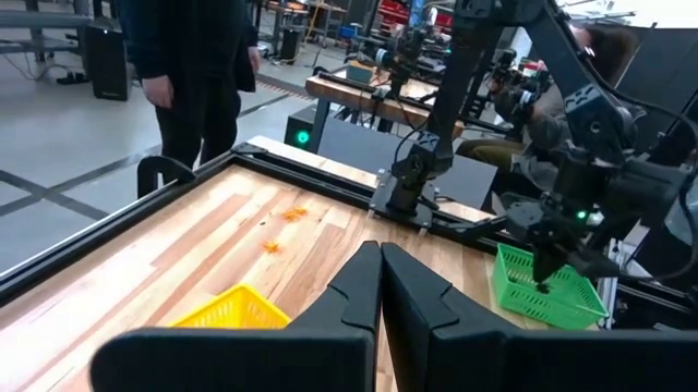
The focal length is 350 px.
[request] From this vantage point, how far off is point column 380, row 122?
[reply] approx. 1.67 m
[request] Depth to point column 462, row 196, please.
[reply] approx. 1.65 m
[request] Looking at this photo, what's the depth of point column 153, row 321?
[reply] approx. 0.39 m
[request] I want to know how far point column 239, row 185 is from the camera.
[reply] approx. 0.68 m
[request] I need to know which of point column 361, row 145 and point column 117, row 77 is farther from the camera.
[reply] point column 117, row 77
